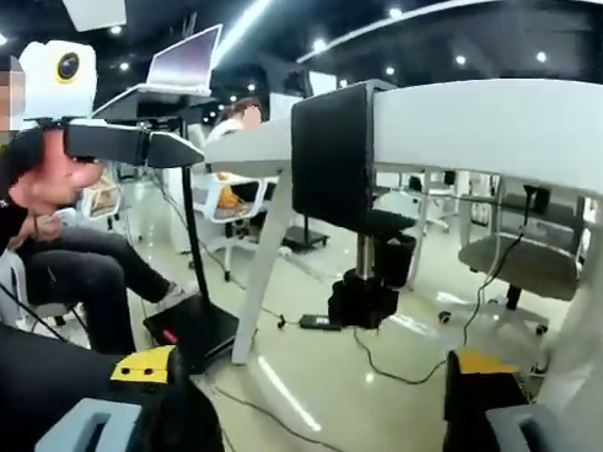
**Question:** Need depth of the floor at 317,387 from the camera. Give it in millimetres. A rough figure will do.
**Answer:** 745 millimetres

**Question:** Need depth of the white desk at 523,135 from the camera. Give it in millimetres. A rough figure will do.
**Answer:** 40 millimetres

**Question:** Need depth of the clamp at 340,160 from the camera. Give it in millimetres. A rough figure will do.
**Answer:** 93 millimetres

